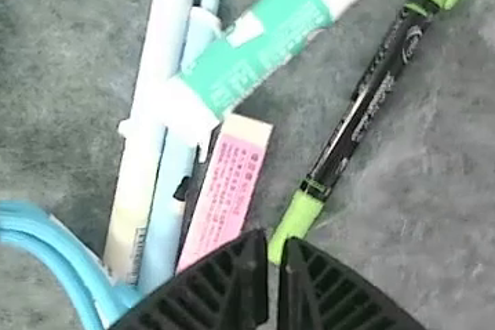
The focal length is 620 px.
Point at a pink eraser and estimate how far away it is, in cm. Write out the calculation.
Position in the image: (241, 145)
Edge pixels: (201, 190), (249, 205)
Size in pixels = sqrt((249 - 201)**2 + (205 - 190)**2) = 50 px
Actual size ~ 1.6 cm
Distance = focal length * actual size / size in pixels = 620 * 1.6 / 50 = 19.8 cm
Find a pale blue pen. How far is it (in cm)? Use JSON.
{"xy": [177, 163], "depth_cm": 20.7}
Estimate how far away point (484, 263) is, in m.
0.221
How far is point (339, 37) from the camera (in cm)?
21.3
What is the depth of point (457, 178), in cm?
21.8
